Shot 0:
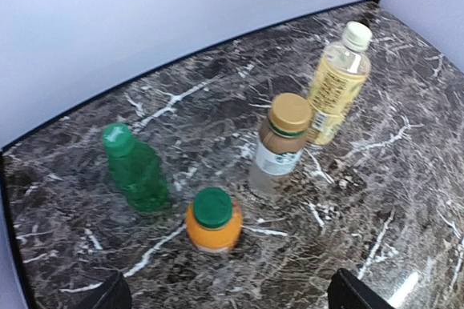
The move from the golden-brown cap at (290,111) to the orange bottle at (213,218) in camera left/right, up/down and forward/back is 0.072 m left, 0.100 m down and 0.001 m back.
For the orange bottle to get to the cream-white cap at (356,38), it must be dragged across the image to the right.
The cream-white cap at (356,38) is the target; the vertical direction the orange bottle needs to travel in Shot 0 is up.
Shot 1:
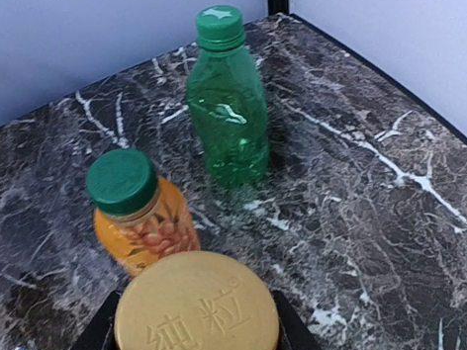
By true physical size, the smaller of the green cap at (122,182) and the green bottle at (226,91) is the green cap.
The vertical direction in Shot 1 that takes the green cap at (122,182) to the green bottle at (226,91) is up.
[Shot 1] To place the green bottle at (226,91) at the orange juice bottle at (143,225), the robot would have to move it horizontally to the left in the image.
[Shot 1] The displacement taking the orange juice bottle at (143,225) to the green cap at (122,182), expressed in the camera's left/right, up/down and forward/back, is 0.010 m left, 0.026 m up and 0.010 m back.
